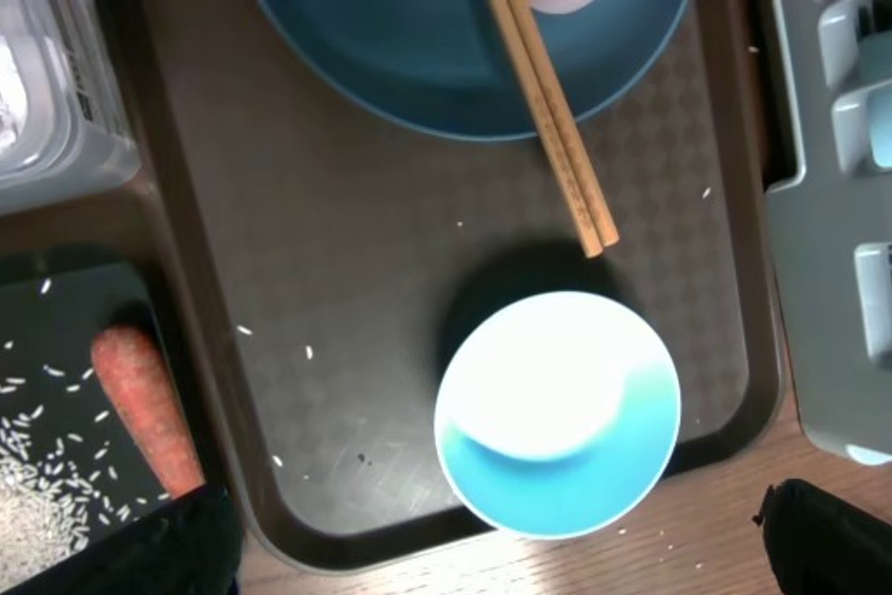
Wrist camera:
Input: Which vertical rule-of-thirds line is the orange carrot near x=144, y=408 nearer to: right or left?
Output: left
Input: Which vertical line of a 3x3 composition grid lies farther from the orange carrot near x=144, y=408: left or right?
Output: right
